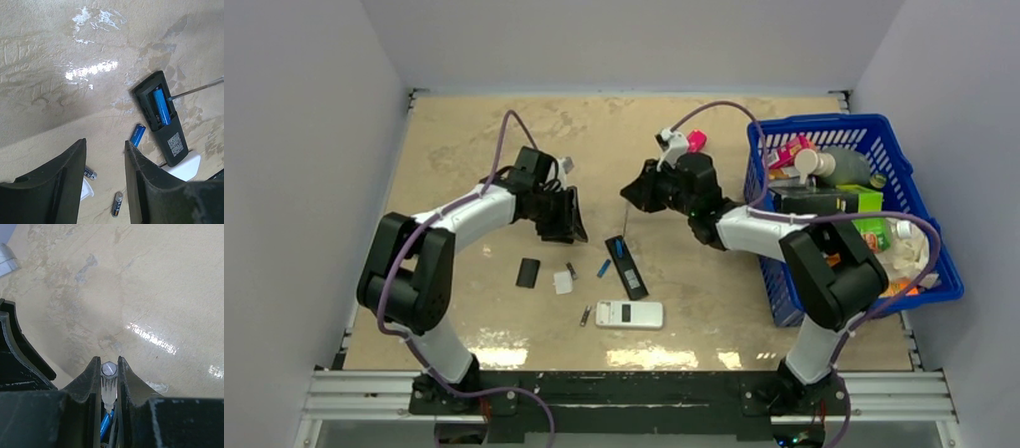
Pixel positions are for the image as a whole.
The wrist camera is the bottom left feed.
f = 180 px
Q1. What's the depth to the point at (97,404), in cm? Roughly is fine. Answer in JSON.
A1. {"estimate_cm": 9}

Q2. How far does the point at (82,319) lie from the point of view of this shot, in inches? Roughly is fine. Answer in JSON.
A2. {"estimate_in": 12}

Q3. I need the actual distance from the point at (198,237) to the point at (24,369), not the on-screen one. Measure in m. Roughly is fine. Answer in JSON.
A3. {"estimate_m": 0.27}

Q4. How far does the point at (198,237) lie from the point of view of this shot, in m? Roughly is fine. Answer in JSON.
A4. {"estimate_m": 0.24}

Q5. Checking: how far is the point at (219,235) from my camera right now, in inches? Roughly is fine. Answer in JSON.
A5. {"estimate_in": 9}

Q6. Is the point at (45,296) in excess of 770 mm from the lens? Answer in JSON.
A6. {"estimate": false}

